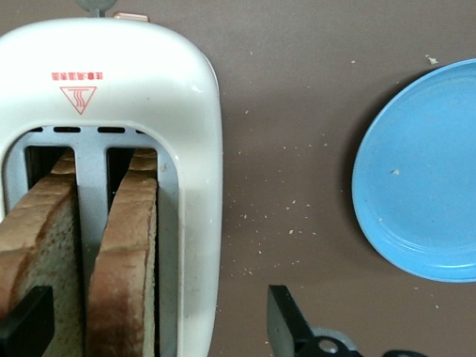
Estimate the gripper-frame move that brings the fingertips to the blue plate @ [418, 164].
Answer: 22.0 centimeters to the right, 4.0 centimeters up, 16.4 centimeters forward
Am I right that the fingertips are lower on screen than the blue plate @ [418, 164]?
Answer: yes
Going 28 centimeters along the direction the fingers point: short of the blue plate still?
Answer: no
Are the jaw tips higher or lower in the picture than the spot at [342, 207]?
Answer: lower
